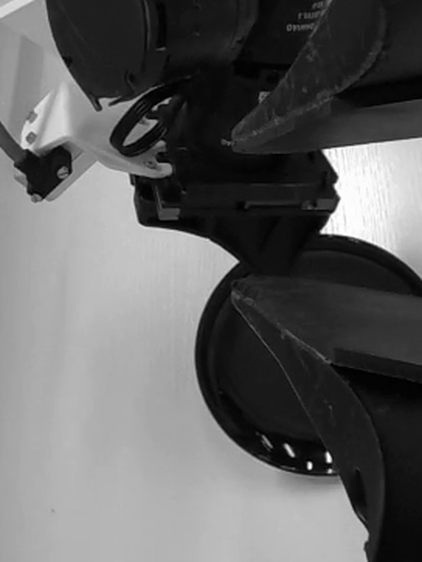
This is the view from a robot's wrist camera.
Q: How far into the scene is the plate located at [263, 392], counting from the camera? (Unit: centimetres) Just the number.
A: 43.2
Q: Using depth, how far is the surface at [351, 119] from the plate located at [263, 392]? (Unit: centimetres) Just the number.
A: 35.9
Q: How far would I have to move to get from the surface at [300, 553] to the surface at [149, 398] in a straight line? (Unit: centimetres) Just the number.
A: 14.9
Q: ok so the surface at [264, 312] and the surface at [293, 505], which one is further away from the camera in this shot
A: surface at [293, 505]
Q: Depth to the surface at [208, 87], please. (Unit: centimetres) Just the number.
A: 24.9
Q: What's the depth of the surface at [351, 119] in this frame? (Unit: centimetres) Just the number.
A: 8.7
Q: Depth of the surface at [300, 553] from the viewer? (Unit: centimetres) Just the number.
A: 39.6
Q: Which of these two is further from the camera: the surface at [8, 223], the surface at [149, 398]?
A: surface at [8, 223]
